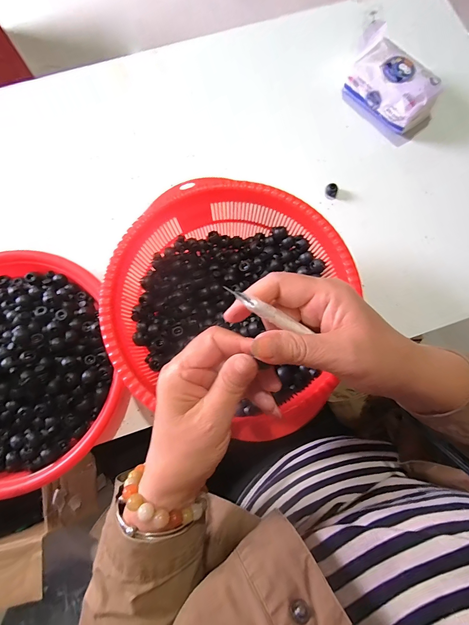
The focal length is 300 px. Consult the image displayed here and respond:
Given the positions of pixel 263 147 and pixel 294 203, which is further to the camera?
pixel 263 147

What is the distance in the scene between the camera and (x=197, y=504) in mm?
218

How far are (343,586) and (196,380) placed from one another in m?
0.144

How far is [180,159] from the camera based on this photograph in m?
0.402

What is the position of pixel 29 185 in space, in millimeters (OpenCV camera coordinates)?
(-277, -172, 412)

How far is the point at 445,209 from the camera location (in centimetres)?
38.8

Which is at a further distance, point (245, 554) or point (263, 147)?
point (263, 147)

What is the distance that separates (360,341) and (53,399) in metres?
0.299

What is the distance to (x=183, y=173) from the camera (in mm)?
400

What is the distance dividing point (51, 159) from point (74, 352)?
0.283 metres

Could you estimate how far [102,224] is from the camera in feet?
1.291

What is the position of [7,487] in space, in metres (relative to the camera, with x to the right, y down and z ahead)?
(-0.220, 0.170, 0.296)

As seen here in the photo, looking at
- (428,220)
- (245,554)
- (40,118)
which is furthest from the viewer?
(40,118)

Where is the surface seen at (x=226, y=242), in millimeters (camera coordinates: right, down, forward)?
(-9, -81, 354)

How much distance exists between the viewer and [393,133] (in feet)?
1.349

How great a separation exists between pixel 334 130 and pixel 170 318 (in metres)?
0.339

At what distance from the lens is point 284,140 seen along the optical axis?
0.417m

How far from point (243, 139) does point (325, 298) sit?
0.318 meters

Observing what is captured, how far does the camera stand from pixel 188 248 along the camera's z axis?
341 mm

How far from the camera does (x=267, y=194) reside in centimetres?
30.2

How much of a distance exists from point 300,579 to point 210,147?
0.444 m

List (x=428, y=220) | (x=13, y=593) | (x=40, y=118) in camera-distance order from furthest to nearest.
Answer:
(x=13, y=593), (x=40, y=118), (x=428, y=220)

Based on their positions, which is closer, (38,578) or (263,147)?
(263,147)
